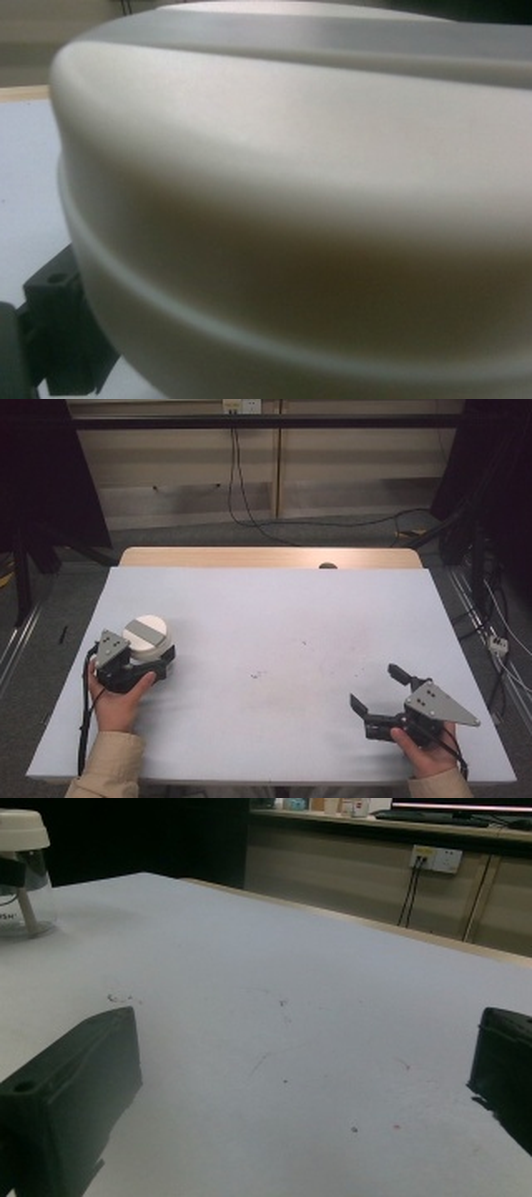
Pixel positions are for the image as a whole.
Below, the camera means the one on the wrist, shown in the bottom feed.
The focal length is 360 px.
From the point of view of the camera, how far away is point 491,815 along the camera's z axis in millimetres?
1294

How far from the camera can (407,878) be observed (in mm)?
1391

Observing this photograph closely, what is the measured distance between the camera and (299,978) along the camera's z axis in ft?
1.047

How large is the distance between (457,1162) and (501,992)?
0.199 m

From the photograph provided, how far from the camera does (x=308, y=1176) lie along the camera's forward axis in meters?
0.156

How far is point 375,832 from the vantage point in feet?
4.528

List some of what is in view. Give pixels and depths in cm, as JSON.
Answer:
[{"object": "jar", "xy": [2, 903], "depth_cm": 35.2}]

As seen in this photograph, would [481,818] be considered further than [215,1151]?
Yes

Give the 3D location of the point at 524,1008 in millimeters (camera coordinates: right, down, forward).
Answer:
(210, 9, 288)

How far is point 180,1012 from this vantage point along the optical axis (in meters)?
0.265

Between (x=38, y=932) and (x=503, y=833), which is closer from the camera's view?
(x=38, y=932)

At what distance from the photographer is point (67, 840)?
839 mm

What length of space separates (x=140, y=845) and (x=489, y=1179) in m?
1.099

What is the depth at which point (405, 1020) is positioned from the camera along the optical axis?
0.265 meters

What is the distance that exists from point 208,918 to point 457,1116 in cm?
35.8

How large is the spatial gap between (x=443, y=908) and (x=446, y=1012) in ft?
4.199

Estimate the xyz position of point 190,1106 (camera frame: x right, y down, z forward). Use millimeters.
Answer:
(-39, 57, 188)

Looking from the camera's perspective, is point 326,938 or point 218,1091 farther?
point 326,938
